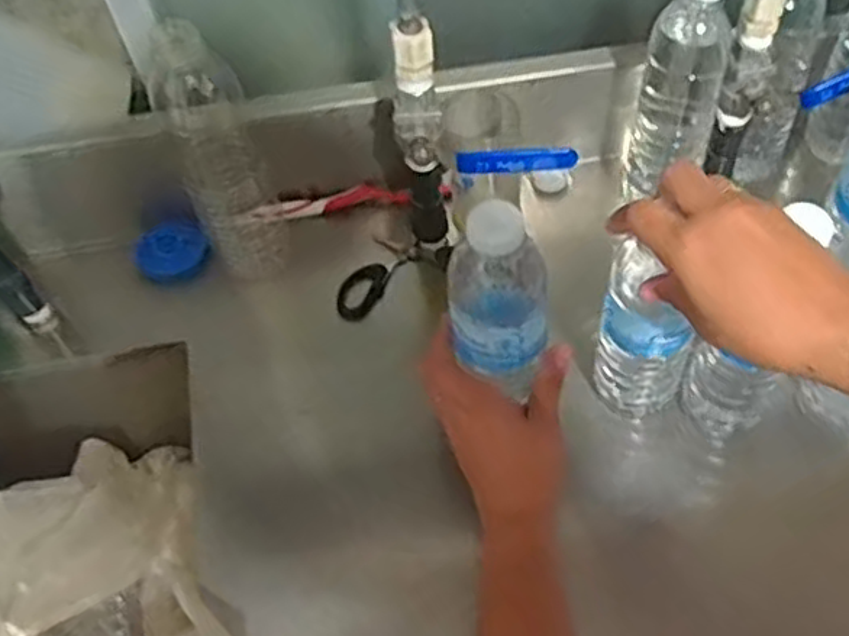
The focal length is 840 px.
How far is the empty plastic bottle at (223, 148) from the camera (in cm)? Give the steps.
Edge pixels: (166, 17), (267, 276)
True span ≈ 20.3 cm
Apparent span = √((267 - 166)² + (276 - 17)²) = 278 px
Distance from the camera = focal length × true span / apparent span = 840 × 20.3 / 278 = 61.3 cm
